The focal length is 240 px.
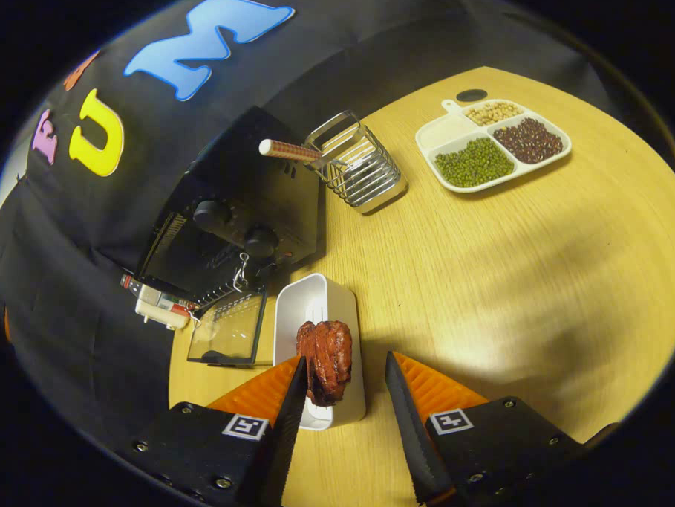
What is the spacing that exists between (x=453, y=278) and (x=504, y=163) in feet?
0.408

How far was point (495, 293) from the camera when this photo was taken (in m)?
0.138

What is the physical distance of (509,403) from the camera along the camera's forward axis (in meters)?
0.057

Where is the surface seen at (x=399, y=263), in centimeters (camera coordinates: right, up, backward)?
(5.6, -1.0, -20.9)

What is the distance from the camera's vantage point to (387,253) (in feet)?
0.733

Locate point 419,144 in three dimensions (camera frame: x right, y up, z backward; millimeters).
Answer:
(91, 138, -229)

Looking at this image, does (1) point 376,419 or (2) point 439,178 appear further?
(2) point 439,178

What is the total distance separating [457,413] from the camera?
62 mm

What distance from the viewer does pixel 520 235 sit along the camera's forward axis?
14.0cm

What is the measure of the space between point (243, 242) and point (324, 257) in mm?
99

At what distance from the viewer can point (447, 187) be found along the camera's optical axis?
18.8cm

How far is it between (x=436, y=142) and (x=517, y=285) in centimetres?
18.7

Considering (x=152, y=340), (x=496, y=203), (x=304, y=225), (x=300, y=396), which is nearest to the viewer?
(x=300, y=396)

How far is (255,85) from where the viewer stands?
32.3 cm

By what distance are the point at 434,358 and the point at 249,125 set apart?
36.3 centimetres

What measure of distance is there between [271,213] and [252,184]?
0.136 feet

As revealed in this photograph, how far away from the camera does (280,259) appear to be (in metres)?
0.291

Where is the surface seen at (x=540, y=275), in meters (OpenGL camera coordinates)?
(0.140, -0.016, -0.118)

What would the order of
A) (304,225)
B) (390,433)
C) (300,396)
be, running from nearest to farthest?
(300,396), (390,433), (304,225)

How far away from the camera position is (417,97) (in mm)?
316

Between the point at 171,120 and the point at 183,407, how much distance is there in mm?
591

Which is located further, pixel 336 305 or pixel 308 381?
pixel 336 305
